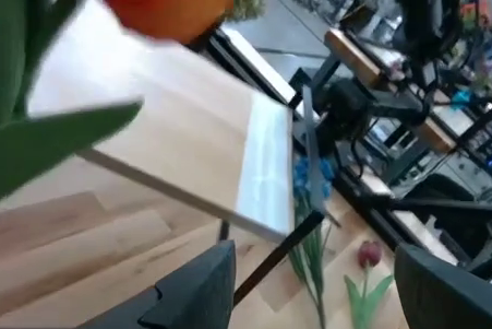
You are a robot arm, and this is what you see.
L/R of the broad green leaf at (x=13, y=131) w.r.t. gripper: left
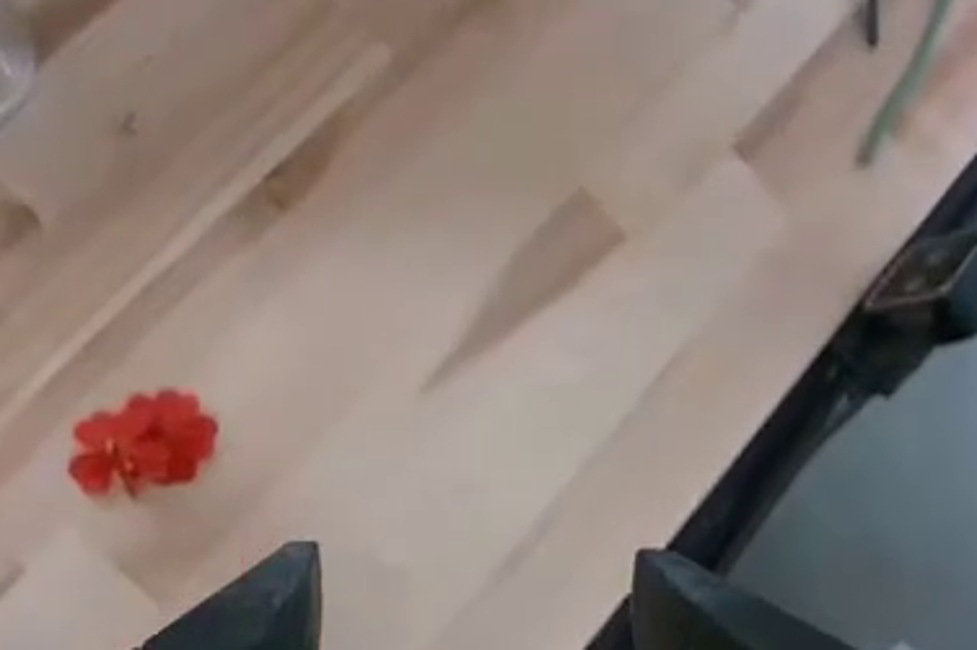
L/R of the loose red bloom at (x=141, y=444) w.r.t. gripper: left
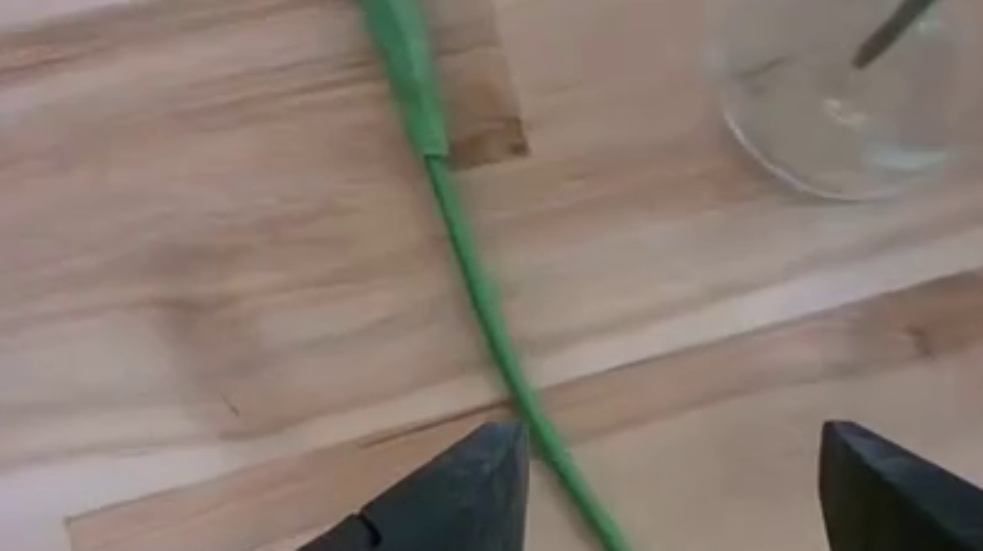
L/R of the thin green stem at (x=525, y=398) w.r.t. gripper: left
